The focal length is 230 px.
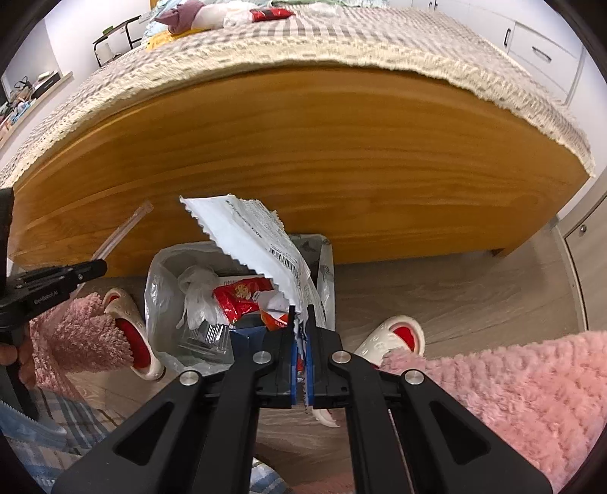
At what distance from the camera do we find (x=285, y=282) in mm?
99

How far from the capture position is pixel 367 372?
70 millimetres

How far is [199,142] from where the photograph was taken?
0.18m

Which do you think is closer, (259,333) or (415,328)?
(259,333)

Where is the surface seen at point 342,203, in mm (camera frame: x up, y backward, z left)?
(59, -278, -48)

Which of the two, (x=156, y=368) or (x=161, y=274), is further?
(x=156, y=368)

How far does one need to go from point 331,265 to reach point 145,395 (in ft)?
1.77

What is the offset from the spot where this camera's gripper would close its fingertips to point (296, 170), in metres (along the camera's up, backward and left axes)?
(0.118, -0.096, 0.007)

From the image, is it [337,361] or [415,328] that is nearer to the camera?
[337,361]

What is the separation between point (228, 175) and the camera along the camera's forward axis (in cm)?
22.4

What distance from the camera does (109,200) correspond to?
8.83 inches

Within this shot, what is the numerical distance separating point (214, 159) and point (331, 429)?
0.48 metres

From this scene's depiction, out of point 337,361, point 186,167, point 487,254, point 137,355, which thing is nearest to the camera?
point 337,361

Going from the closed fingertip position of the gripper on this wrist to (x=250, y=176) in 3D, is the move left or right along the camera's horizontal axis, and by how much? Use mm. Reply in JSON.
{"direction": "left", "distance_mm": 54}

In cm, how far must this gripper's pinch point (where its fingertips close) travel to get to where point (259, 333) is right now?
21.4

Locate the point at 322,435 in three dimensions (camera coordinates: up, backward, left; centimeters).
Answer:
(-35.8, -35.2, -3.9)

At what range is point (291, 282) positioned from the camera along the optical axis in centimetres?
10.1

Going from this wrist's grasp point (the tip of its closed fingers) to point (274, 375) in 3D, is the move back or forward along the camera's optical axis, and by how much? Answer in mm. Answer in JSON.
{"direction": "back", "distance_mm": 55}

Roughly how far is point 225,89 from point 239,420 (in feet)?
0.65

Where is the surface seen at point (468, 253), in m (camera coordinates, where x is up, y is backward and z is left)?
(-0.003, -0.519, -0.451)

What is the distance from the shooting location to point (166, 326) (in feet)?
1.01

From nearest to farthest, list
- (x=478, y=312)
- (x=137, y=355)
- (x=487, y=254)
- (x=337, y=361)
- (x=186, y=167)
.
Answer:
1. (x=337, y=361)
2. (x=186, y=167)
3. (x=137, y=355)
4. (x=478, y=312)
5. (x=487, y=254)

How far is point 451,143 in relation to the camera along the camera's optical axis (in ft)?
0.61

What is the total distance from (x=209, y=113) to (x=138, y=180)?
0.405 ft

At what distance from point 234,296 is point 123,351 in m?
0.28

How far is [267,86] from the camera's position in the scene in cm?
14.3

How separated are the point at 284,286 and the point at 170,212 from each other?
244 mm
